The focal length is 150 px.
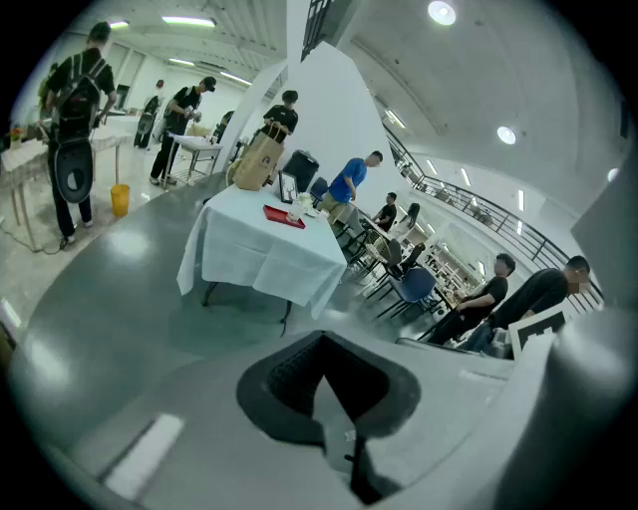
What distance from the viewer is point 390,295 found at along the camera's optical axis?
247.8 centimetres

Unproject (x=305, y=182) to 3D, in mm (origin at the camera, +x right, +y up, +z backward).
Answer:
(-298, 1491, -2870)

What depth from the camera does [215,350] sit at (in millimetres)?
601

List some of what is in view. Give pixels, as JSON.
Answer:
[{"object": "tray", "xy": [281, 216]}]

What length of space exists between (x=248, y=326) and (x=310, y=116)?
381.3cm

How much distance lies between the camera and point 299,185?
112.20 inches

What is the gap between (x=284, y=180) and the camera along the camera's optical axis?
849mm

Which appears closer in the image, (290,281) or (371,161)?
(290,281)

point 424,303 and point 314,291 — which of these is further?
point 424,303

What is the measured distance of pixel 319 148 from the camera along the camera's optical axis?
2.913m

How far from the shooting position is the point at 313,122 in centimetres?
258.5

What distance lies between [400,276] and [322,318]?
57.00 inches

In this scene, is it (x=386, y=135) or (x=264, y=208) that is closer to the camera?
(x=264, y=208)

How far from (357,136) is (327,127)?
2.364 feet

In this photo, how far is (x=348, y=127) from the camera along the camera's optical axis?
8.954 feet

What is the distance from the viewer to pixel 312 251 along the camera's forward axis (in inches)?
23.40

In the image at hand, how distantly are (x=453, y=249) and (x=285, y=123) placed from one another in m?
5.328

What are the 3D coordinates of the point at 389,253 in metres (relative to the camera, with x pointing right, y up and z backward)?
(0.969, 0.034, -2.002)
